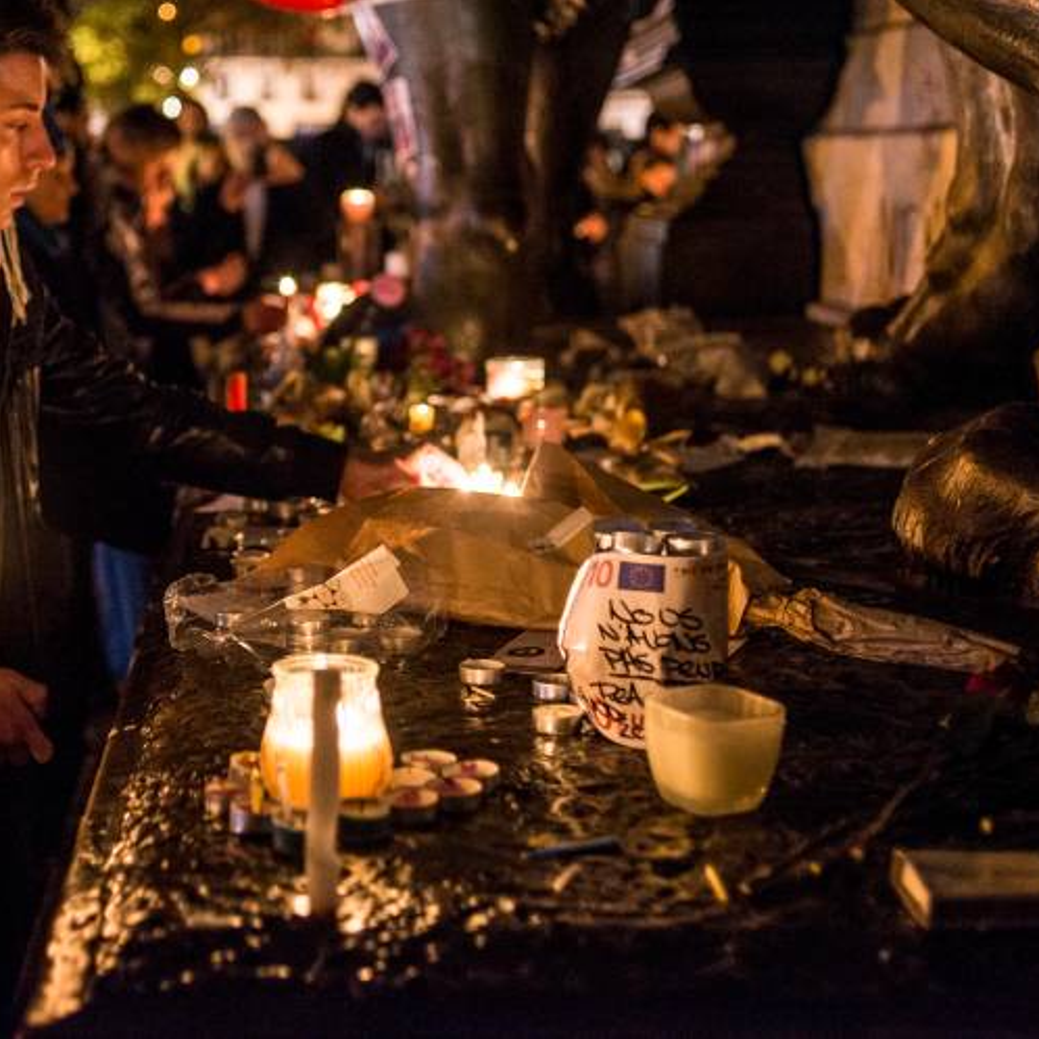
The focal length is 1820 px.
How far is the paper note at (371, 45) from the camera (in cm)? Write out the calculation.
Edges: (354, 4), (390, 78)
Actual span ≈ 27.8 cm
Span in pixels = sqrt((390 - 354)^2 + (78 - 4)^2) = 82 px
Distance = focal length * actual span / span in pixels = 1820 * 27.8 / 82 = 617.0 cm
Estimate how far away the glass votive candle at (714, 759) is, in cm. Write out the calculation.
Edges: (644, 746), (783, 746)
Actual span ≈ 16.6 cm
Span in pixels = 783 - 644 = 139 px
Distance = focal length * actual span / span in pixels = 1820 * 16.6 / 139 = 217.4 cm
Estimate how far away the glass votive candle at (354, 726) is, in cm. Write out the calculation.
Edges: (303, 653), (303, 811)
Actual span ≈ 18.6 cm
Span in pixels = 811 - 653 = 158 px
Distance = focal length * actual span / span in pixels = 1820 * 18.6 / 158 = 214.3 cm
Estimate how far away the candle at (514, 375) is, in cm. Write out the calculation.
Edges: (484, 379), (545, 379)
Actual span ≈ 17.8 cm
Span in pixels = 545 - 484 = 61 px
Distance = focal length * actual span / span in pixels = 1820 * 17.8 / 61 = 531.1 cm
